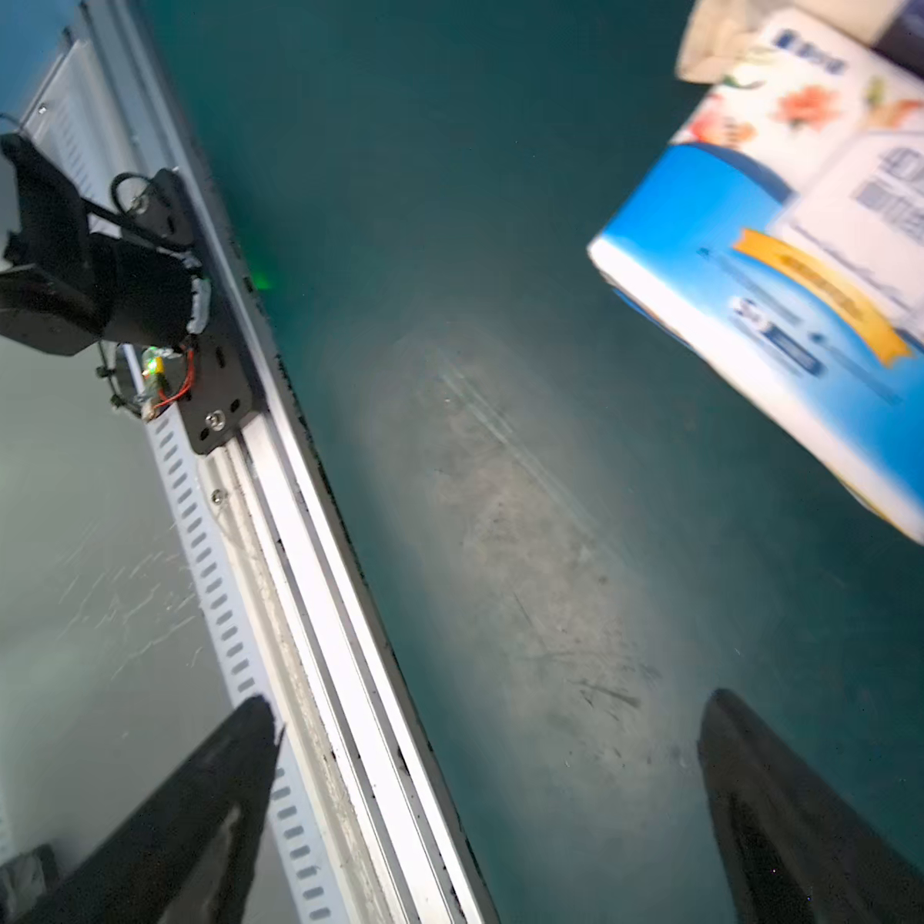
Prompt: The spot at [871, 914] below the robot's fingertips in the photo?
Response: Yes.

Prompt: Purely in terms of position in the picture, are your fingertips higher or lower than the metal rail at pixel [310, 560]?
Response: In the picture, the fingertips appear lower than the metal rail at pixel [310, 560].

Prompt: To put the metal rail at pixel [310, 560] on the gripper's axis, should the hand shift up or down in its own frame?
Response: In the tool frame, the vertical direction toward the metal rail at pixel [310, 560] is down.

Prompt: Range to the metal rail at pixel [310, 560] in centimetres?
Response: Measured from the camera, the metal rail at pixel [310, 560] is 33 centimetres away.

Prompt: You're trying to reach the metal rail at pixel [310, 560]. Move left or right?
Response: Measured against the claw, the metal rail at pixel [310, 560] lies left.

